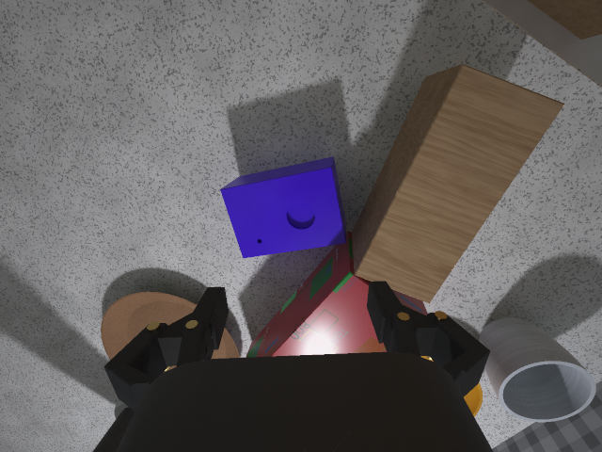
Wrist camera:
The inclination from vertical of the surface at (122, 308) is 57 deg.
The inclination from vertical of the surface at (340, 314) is 90 deg.
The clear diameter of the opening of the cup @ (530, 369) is 68 mm.
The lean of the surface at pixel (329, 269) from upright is 0 deg.
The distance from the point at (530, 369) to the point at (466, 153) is 272 mm.
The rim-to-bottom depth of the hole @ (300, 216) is 4 mm.
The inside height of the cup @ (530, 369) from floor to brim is 64 mm.
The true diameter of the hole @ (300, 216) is 24 mm.
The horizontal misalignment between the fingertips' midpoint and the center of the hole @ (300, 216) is 13 mm.
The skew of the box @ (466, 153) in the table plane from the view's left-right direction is 71 deg.
